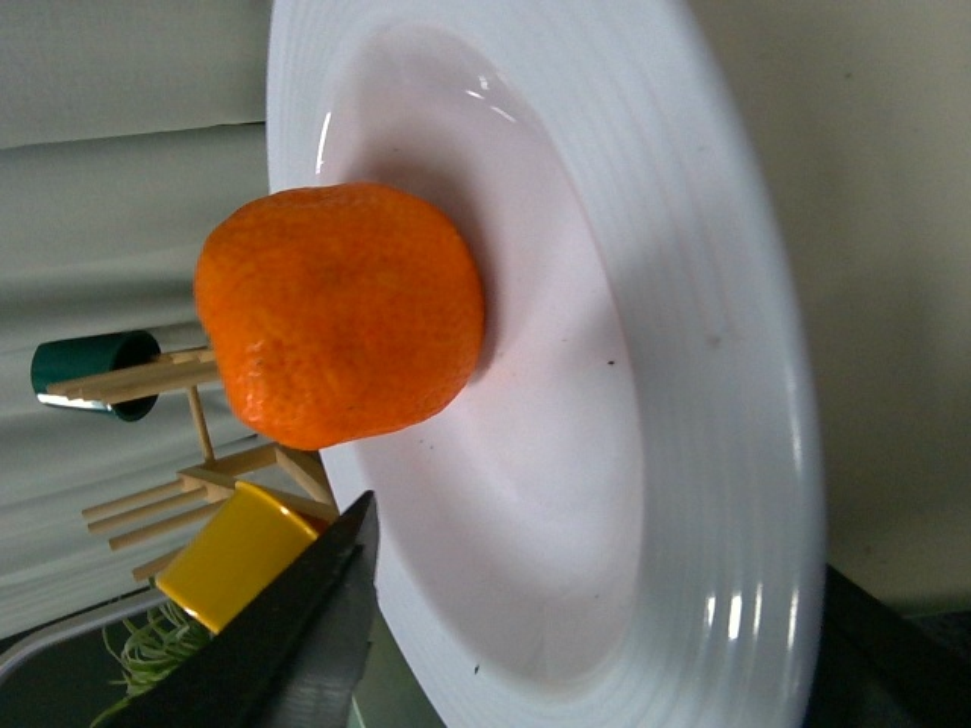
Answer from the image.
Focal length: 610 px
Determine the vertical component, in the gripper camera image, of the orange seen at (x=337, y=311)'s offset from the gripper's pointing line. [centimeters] up by 1.8 cm
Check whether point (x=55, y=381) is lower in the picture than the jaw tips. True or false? false
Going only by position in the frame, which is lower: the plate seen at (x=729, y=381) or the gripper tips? the gripper tips
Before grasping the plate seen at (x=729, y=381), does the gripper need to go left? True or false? false
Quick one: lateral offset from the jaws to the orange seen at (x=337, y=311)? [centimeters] left by 3.9 cm
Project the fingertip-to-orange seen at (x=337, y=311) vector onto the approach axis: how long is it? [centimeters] 3.9 cm
